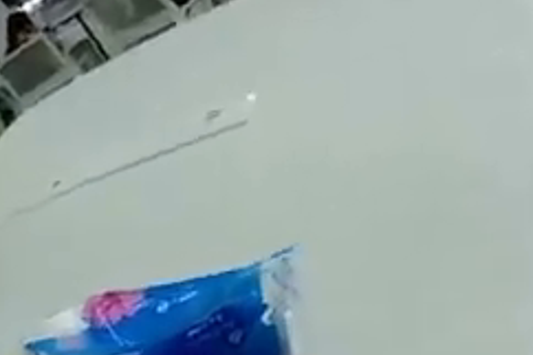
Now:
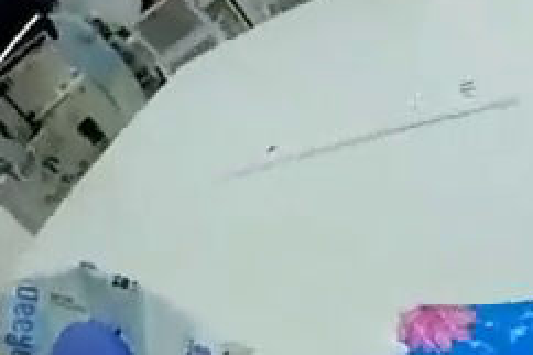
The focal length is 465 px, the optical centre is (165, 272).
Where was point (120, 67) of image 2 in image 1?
out of view
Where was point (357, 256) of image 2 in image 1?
[87, 264]
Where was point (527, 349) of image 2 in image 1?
[170, 315]
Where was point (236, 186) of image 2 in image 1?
[28, 218]
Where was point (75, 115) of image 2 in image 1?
out of view
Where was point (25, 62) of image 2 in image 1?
out of view
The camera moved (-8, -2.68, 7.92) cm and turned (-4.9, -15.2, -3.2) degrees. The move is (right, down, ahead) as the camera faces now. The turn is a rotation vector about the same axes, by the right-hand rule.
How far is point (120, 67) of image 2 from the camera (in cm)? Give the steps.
In image 1: out of view, so can't triangulate
Estimated depth ≈ 348.7 cm
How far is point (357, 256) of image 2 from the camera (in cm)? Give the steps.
In image 1: (87, 264)
Lens distortion: too large to triangulate
Estimated depth ≈ 26.0 cm
